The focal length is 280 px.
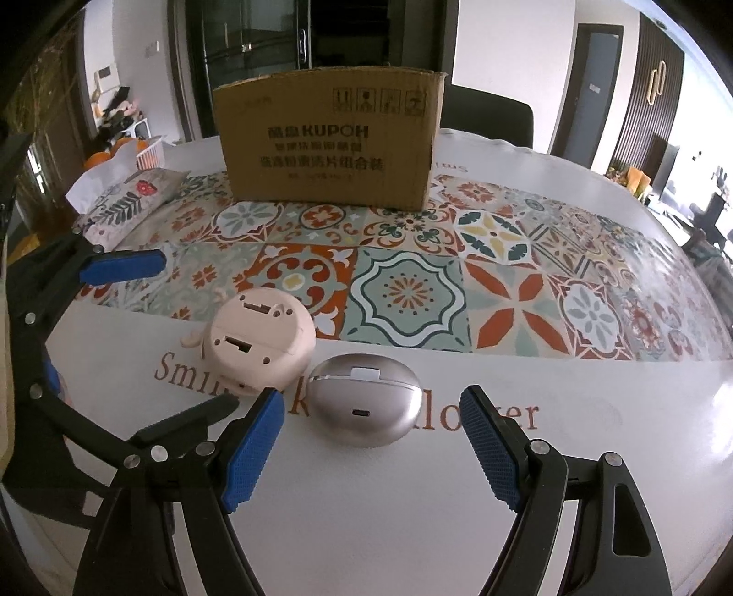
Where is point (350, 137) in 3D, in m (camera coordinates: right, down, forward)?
(-0.020, -0.168, 0.228)

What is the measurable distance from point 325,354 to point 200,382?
0.303 ft

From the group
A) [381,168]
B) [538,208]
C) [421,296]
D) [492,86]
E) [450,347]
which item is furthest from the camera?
[492,86]

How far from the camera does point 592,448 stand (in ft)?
0.448

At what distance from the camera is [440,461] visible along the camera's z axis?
142 mm

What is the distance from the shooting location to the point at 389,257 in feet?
0.801

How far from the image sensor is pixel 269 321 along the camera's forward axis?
15.6cm

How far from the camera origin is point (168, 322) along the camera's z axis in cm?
19.5

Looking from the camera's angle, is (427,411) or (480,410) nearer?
(480,410)

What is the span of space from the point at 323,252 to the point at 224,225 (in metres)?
0.136

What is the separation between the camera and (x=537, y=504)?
0.048 meters

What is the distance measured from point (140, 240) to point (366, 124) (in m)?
0.316

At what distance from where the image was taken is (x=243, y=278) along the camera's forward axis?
0.742 ft

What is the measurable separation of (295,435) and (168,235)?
0.293 meters

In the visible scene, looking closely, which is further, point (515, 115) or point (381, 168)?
point (515, 115)

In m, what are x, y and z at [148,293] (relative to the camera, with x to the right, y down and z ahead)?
(-0.221, -0.022, 0.215)

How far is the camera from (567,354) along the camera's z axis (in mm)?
184
